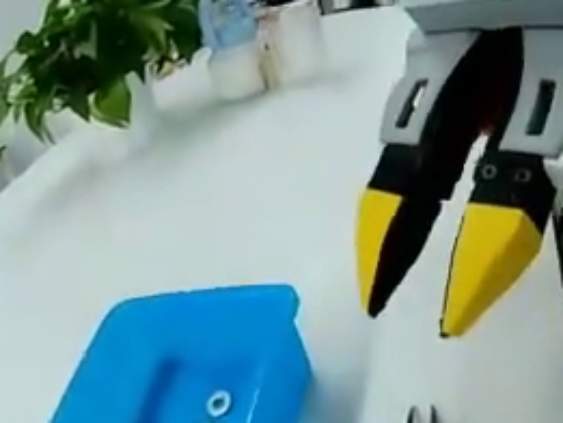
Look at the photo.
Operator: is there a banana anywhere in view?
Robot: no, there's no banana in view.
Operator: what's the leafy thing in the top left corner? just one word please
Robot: plant
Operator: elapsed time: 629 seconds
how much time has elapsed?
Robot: 629 seconds
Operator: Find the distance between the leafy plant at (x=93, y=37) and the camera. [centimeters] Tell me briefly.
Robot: The leafy plant at (x=93, y=37) sits about 54 cm away.
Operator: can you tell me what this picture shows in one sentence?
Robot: a gripper with yellow-tipped fingers hangs over a white surface with a blue container holding a small white ring, and there's some greenery in the background.
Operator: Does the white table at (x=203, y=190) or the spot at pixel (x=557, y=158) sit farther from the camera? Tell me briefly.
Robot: The white table at (x=203, y=190) is deeper.
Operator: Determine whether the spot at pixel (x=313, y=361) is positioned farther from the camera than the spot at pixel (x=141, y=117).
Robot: no
